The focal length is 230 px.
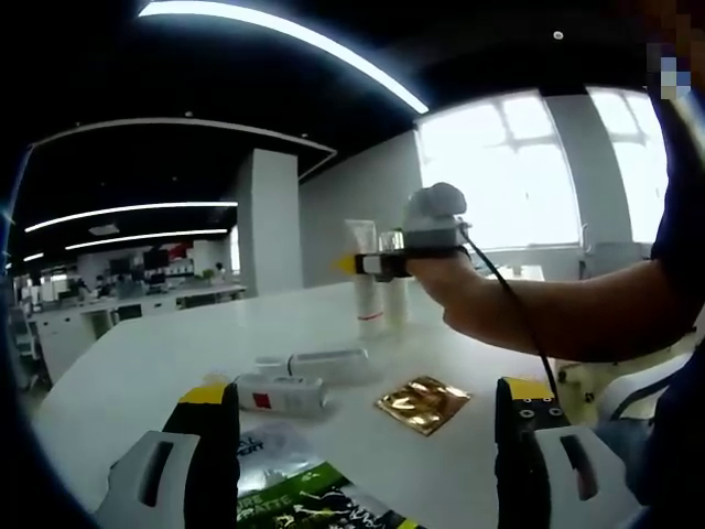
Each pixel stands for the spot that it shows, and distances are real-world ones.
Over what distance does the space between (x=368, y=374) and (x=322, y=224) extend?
353.0cm

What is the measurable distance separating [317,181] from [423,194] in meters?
3.795

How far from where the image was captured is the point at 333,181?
3389mm

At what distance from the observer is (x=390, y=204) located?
9.118ft

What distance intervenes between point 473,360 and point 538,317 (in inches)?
4.07

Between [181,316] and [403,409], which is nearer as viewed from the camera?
[403,409]

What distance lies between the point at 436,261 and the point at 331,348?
19.3 cm

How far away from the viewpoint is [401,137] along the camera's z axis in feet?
8.446

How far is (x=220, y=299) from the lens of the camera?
232.6 cm

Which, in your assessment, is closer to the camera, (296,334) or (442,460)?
(442,460)

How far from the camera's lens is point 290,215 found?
292.6cm

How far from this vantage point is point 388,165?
2747mm

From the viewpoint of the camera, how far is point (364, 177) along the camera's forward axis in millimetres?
3011

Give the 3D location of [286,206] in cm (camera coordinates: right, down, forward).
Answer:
(-101.8, -94.6, 289.4)

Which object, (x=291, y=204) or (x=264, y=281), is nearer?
(x=264, y=281)

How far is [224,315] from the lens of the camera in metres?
0.623

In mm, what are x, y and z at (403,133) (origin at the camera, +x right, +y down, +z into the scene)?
(514, -1836, 2546)
